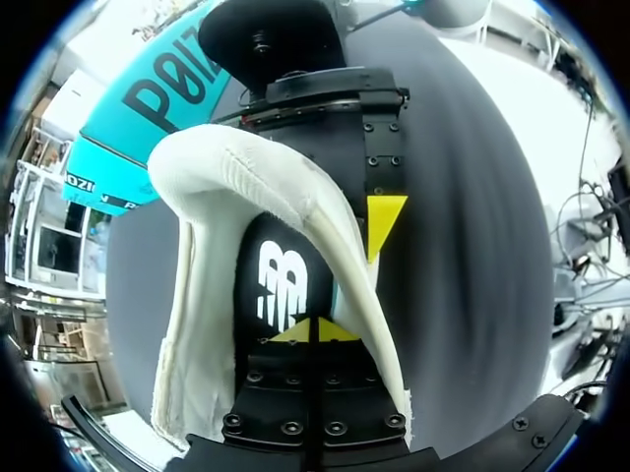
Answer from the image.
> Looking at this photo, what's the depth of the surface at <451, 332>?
10.9 cm.
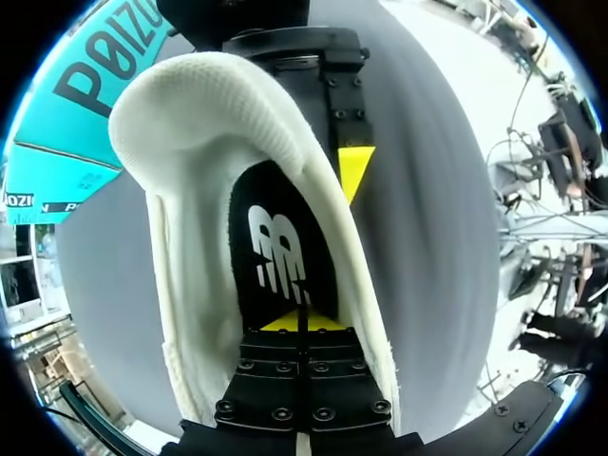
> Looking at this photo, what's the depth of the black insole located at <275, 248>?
11.3 cm.
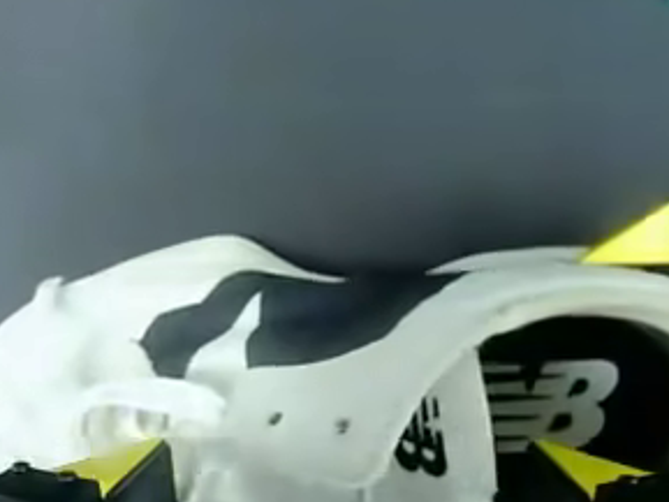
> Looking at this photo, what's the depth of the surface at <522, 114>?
18.2 cm.
